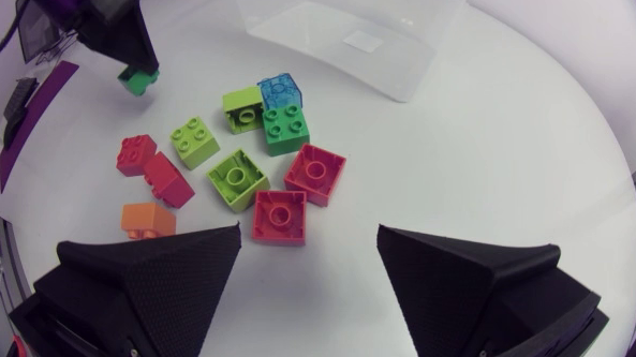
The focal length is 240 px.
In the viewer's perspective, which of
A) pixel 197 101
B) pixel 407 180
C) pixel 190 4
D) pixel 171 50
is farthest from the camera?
pixel 190 4

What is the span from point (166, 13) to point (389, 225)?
1.768 ft

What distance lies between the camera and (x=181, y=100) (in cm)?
21.9

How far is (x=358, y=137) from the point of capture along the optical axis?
0.652 ft

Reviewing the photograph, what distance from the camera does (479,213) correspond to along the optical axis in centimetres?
16.9

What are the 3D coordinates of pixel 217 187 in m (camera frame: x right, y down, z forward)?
(-0.067, 0.006, 0.153)

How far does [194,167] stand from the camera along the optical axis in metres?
0.183

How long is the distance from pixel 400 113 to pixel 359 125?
4.4 centimetres

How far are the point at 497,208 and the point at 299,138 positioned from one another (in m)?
0.180

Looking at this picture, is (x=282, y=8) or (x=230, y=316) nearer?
(x=230, y=316)

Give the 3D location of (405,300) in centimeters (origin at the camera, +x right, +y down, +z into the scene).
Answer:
(3.3, 4.6, 7.9)

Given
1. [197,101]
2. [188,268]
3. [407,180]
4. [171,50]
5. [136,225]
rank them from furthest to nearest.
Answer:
[171,50] > [197,101] > [407,180] > [136,225] > [188,268]

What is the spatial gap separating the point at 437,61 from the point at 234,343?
0.350 m

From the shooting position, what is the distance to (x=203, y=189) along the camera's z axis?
177 mm

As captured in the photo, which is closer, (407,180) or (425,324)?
(425,324)

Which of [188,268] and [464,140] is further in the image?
[464,140]

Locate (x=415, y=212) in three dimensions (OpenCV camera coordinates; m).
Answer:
(0.073, 0.026, 0.171)

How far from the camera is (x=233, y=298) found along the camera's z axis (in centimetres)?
14.3

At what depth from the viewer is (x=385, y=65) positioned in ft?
0.785

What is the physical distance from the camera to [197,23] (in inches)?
11.79

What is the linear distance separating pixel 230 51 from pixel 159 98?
0.334ft

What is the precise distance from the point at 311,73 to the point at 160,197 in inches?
7.20

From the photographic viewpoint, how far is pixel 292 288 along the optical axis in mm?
148
